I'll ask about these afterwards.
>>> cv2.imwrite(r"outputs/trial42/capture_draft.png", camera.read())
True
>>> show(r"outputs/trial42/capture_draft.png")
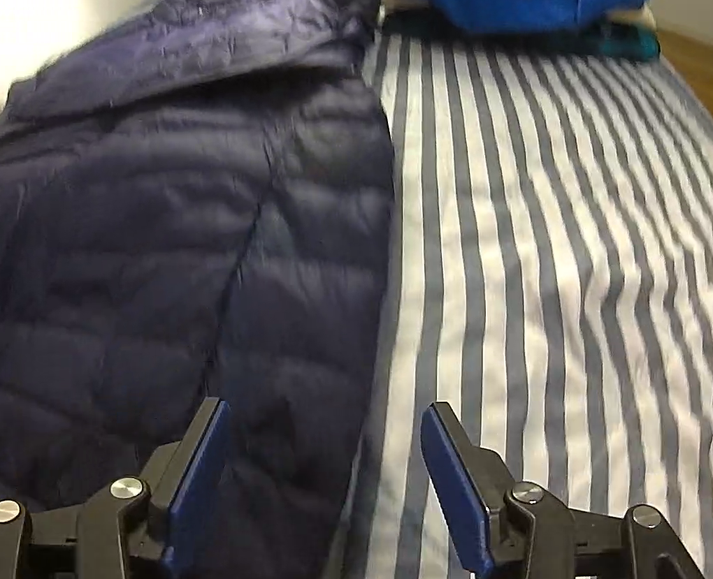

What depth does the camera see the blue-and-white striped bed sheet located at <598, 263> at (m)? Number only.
0.212
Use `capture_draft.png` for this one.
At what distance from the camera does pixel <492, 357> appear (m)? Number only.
0.193
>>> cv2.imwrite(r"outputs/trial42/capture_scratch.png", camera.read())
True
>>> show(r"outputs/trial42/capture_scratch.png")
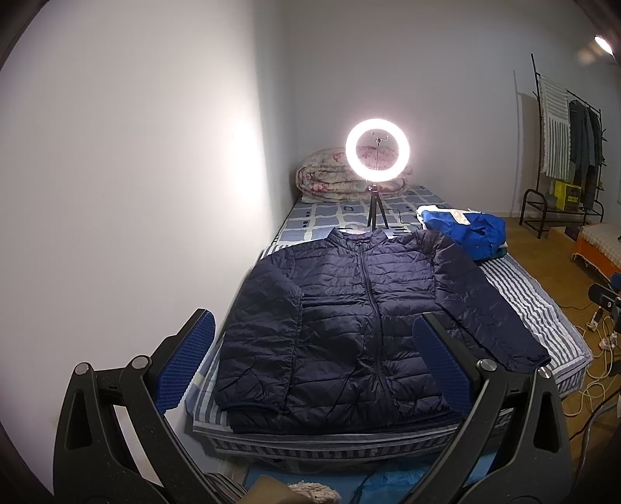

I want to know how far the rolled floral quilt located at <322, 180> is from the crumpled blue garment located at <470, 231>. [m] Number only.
0.960
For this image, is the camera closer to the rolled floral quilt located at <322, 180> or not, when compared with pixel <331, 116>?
Yes
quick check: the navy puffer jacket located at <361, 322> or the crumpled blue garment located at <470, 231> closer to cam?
navy puffer jacket
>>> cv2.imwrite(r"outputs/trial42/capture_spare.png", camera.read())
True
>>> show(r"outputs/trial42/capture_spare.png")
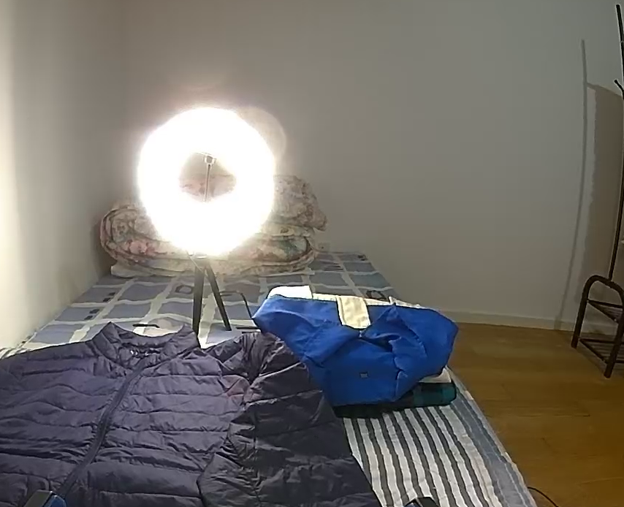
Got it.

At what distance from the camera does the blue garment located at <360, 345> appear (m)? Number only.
0.700
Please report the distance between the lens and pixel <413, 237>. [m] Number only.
2.008
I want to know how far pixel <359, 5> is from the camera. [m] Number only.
1.802
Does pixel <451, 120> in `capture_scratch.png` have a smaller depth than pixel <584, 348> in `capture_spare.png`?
Yes
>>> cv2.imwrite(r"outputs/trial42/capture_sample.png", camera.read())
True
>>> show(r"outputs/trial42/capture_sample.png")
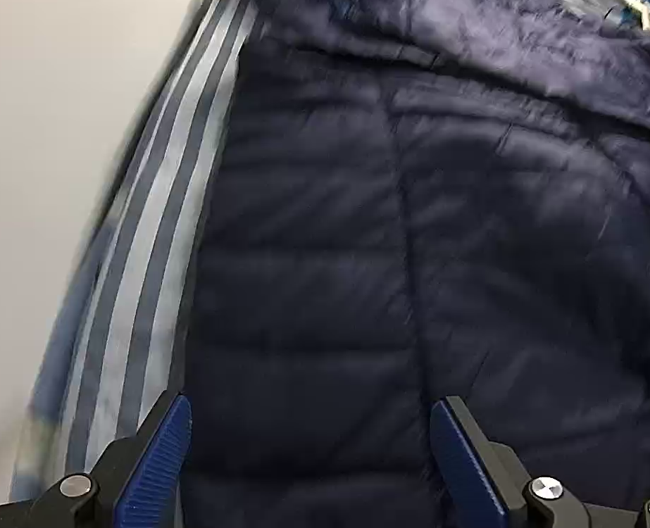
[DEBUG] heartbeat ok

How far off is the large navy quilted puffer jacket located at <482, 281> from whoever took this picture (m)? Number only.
0.226
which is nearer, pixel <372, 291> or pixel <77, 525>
pixel <77, 525>
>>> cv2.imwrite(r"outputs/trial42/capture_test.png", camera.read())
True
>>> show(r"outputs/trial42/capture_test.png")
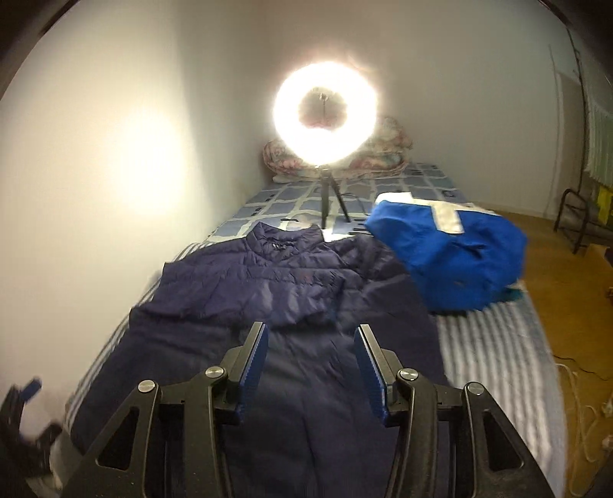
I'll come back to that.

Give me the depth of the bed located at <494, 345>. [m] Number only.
0.284
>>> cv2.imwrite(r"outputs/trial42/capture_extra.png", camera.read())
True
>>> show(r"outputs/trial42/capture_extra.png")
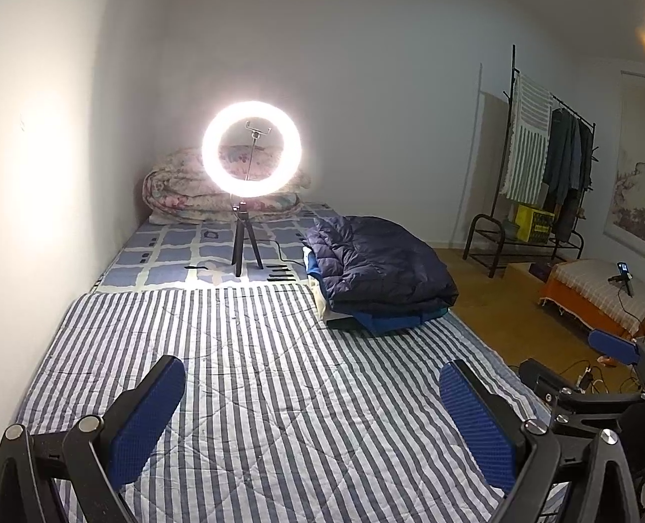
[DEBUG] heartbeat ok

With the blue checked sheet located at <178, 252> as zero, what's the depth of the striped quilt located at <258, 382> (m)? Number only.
-0.500
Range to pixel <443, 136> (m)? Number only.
1.990
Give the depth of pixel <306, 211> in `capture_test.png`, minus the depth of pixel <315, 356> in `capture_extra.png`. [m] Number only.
0.230
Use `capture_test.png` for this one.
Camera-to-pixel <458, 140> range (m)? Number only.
1.171
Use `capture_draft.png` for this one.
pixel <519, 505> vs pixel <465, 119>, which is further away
pixel <465, 119>
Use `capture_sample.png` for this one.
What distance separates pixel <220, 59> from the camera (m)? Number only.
0.325
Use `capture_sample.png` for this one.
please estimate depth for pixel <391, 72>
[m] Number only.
0.312
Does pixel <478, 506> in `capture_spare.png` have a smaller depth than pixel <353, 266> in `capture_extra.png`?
Yes
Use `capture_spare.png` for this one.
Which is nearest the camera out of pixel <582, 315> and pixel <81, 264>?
pixel <81, 264>
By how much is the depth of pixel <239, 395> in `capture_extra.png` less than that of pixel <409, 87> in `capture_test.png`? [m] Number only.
0.627
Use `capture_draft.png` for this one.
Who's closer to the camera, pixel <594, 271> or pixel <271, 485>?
pixel <271, 485>
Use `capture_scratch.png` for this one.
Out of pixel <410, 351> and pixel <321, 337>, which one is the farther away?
pixel <321, 337>
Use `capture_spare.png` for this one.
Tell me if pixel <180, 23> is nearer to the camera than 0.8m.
No
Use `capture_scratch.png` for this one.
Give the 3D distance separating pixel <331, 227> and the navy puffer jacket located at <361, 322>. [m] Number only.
0.677
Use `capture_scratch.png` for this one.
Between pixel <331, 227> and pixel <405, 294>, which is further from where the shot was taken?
pixel <331, 227>
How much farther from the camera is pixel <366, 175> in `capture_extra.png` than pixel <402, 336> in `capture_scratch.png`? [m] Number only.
1.485
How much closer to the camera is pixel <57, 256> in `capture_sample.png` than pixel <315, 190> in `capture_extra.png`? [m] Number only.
1.655
